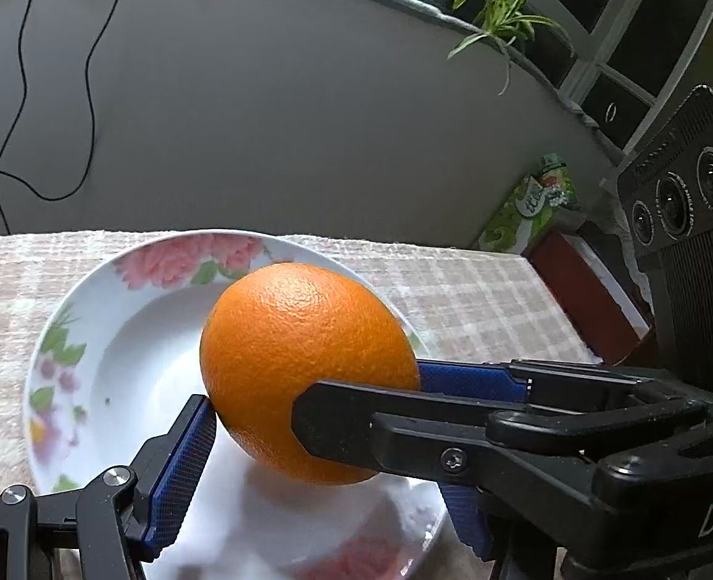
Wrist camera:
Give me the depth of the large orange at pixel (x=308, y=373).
3.5 inches.
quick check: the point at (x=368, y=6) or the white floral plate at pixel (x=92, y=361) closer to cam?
It's the white floral plate at pixel (x=92, y=361).
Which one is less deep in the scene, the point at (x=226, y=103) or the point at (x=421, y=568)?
The point at (x=421, y=568).
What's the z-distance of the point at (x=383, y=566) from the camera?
I'd estimate 4.3 inches.
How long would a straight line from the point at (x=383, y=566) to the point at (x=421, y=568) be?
Estimated: 1.9 inches.
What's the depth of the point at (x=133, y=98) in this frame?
Depth: 14.0 inches.
